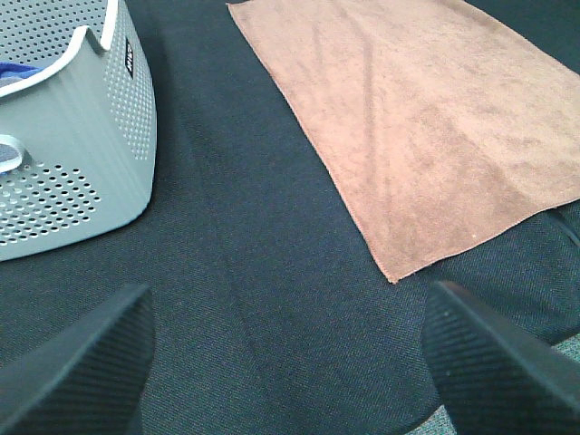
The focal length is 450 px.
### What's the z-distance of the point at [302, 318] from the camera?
379 mm.

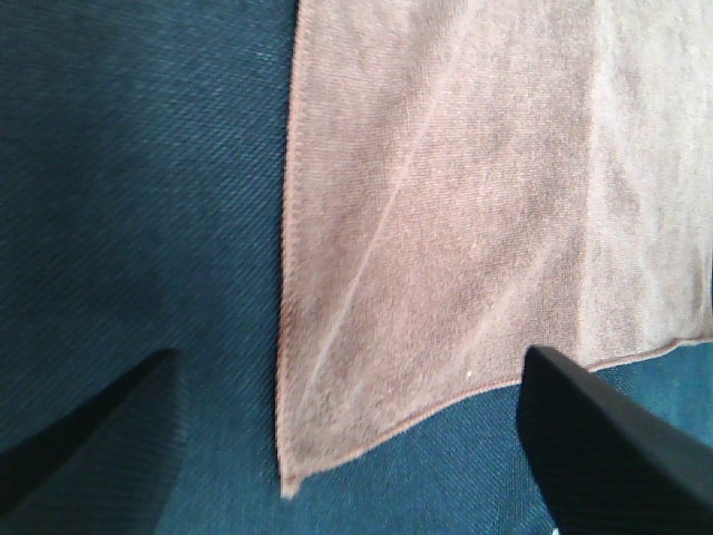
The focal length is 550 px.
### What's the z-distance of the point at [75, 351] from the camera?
133 mm.

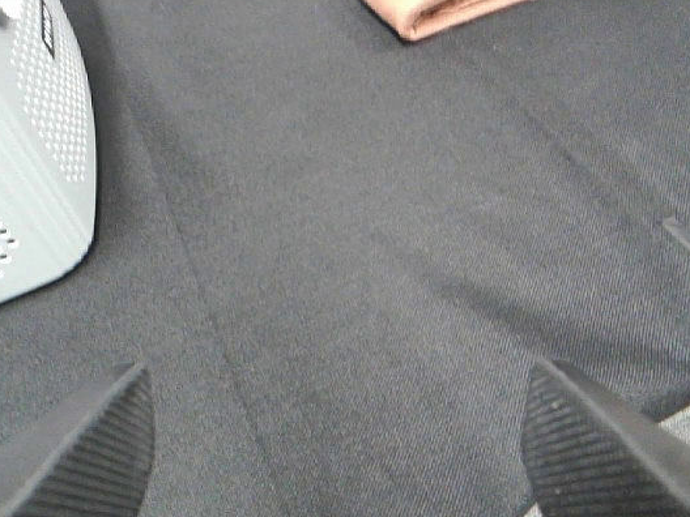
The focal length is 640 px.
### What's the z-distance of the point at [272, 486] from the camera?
354 mm.

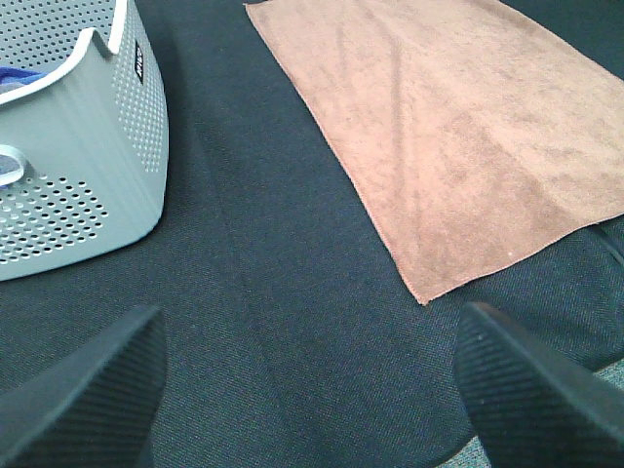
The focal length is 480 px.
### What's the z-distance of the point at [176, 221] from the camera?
479 mm.

